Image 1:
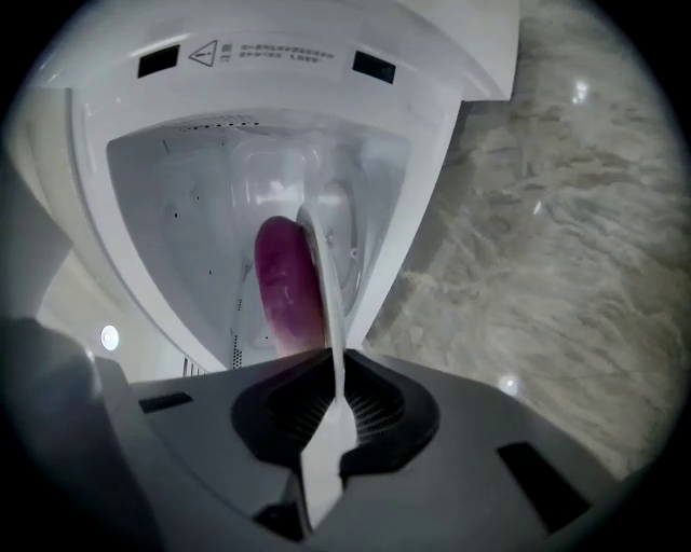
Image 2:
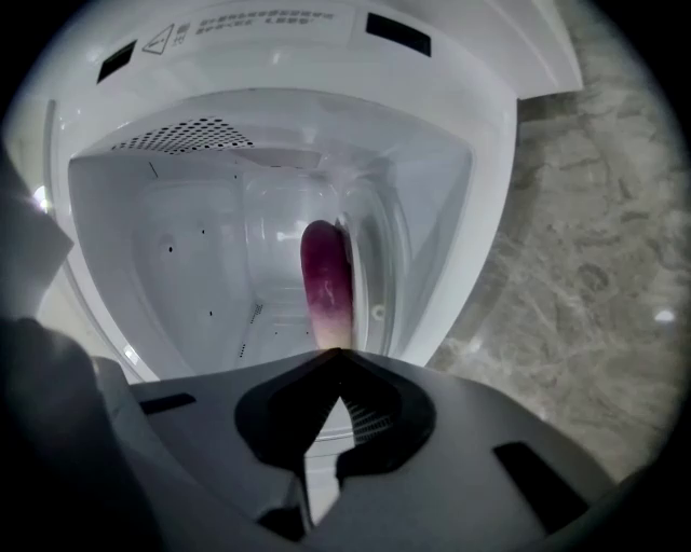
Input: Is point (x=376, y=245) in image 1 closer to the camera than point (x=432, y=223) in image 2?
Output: no
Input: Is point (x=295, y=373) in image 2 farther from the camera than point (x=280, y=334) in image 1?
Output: no
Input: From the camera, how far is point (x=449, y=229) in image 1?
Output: 4.3 inches
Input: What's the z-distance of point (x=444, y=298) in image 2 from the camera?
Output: 2.8 inches
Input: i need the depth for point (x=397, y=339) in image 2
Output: 3.8 inches
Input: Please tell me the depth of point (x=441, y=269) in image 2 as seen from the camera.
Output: 2.5 inches
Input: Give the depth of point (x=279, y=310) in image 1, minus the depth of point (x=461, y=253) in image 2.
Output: 2.2 inches
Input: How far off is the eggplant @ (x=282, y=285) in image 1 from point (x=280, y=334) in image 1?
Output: 1.6 inches
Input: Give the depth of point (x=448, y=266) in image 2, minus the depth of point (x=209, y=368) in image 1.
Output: -3.6 inches
